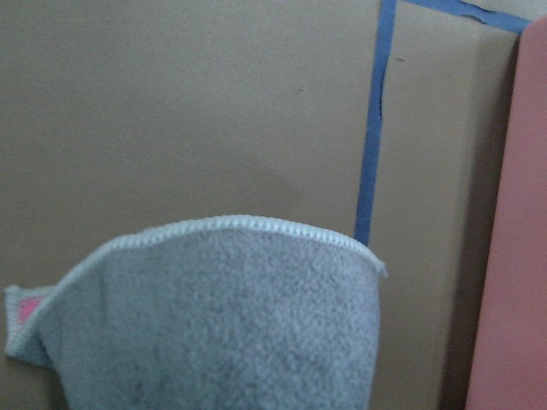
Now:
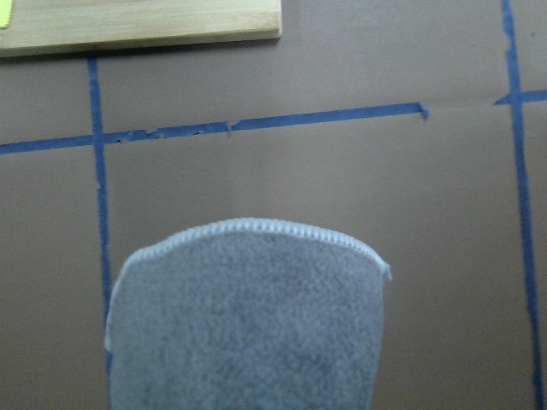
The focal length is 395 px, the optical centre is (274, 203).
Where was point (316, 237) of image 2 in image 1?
moved
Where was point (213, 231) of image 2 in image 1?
moved
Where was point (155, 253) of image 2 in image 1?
moved
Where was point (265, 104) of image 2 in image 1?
out of view
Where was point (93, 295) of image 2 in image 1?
out of view
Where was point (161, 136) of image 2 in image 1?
out of view
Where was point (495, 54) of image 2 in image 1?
out of view
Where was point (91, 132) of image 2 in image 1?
out of view
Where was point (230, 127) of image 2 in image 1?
out of view
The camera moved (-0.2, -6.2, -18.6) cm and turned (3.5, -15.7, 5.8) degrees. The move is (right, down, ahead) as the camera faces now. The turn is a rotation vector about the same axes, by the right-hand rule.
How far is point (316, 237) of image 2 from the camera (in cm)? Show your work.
Match in image 1: it moved, so can't triangulate
Estimated depth ~ 14.5 cm
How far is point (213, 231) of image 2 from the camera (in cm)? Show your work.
Match in image 1: it moved, so can't triangulate
Estimated depth ~ 14.7 cm
